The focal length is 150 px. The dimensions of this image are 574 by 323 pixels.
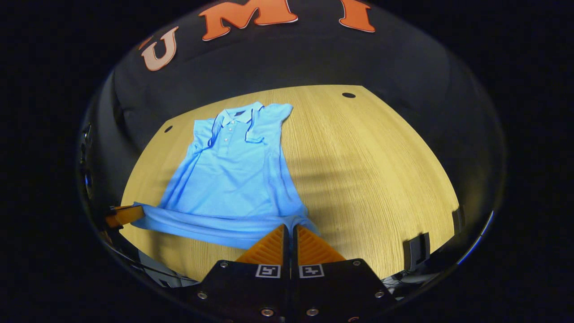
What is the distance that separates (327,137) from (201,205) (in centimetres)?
31.6

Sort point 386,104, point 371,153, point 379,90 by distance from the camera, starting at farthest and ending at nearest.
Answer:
1. point 379,90
2. point 386,104
3. point 371,153

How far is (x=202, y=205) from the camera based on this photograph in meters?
0.230

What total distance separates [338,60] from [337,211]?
1.967 ft

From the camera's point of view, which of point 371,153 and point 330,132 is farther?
point 330,132

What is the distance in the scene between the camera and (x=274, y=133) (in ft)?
1.103

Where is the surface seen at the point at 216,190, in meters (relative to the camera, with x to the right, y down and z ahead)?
(-0.139, 0.057, 0.251)

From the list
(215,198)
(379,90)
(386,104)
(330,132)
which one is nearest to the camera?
(215,198)

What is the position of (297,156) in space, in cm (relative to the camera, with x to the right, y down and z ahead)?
(2.0, -2.0, 28.9)

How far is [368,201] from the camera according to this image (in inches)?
8.11

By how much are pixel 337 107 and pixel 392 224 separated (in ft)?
1.293

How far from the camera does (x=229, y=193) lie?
24.6 cm

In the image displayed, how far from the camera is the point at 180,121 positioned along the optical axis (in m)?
0.515

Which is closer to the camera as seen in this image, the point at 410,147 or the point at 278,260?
the point at 278,260

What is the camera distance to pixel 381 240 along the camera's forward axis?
0.158m

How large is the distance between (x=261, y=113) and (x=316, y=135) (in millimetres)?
197

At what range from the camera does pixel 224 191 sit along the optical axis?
24.8cm

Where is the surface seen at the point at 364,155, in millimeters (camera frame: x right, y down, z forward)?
(159, -22, 269)

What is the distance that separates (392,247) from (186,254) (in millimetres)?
355

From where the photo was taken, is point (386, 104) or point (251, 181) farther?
point (386, 104)

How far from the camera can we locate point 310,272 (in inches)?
2.39

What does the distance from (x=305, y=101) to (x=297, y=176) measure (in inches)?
12.96

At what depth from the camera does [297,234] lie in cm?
12.2
